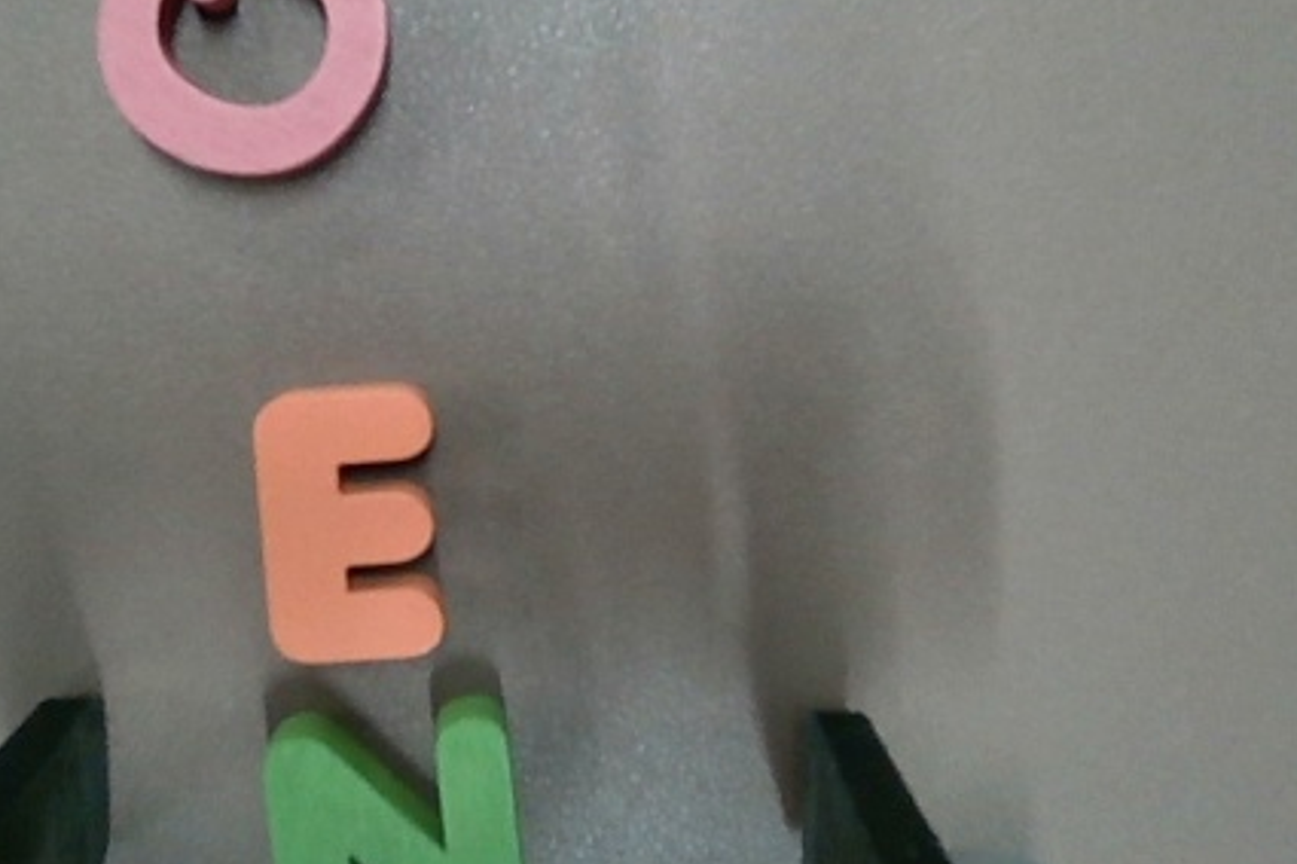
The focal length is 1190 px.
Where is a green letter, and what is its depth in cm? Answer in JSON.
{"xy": [346, 816], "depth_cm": 14.1}
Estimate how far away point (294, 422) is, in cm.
13.7
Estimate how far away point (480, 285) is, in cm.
14.3
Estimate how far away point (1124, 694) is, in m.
0.149
